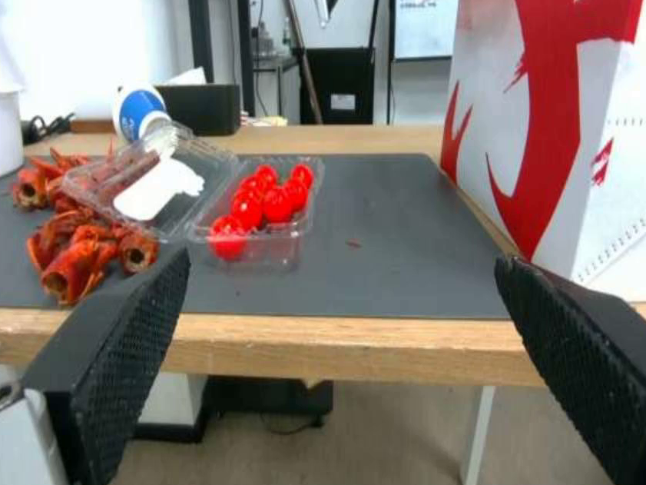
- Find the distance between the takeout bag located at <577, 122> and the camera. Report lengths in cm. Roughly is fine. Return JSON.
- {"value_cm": 25}
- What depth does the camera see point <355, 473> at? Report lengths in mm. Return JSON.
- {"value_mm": 1100}
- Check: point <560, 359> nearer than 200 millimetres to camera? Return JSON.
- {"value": true}
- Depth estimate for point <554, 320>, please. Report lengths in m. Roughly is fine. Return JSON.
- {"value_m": 0.09}
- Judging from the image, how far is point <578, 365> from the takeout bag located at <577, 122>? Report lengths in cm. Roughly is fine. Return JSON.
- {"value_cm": 21}
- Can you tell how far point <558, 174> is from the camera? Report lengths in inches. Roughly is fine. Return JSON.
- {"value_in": 11}
